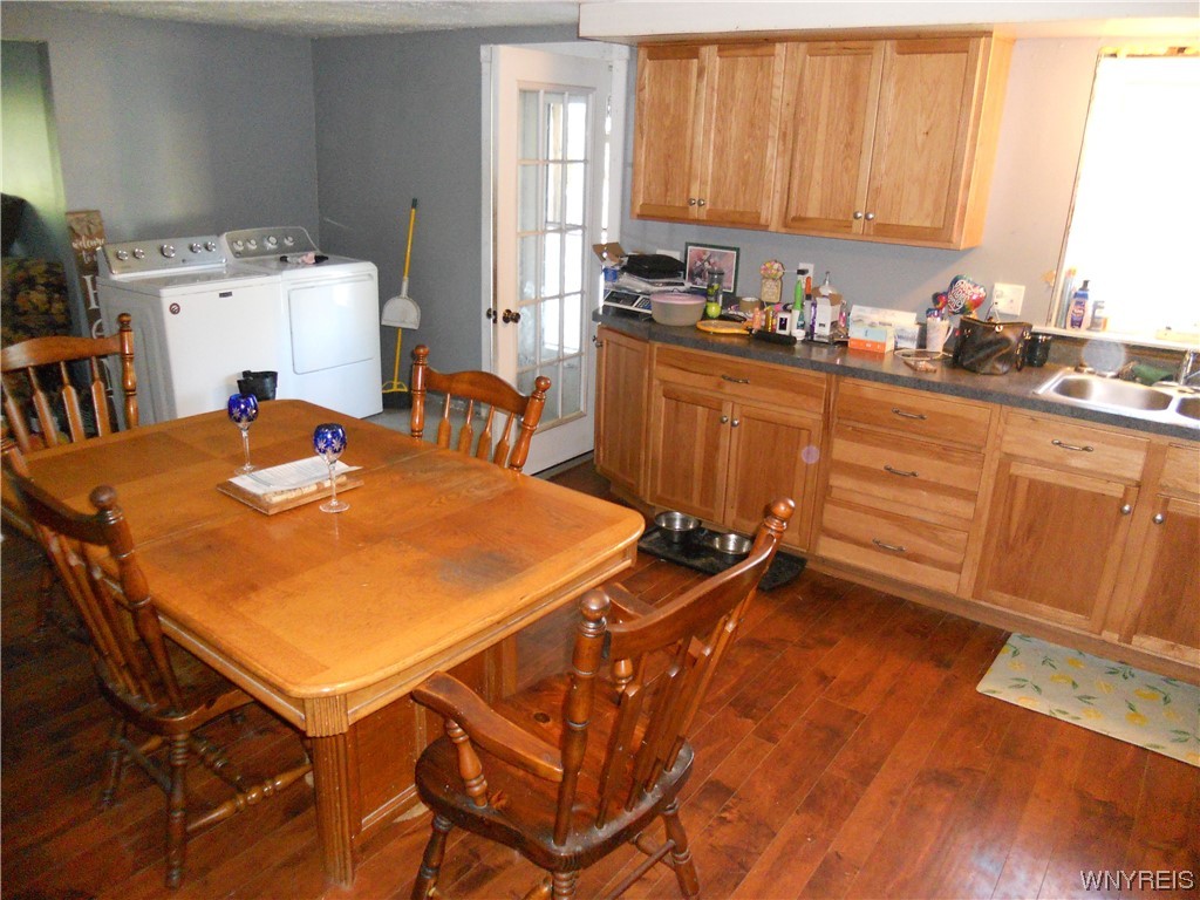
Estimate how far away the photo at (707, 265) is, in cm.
456.7
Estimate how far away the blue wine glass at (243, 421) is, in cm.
270.5
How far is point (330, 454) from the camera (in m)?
2.413
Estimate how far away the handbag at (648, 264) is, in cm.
455.6
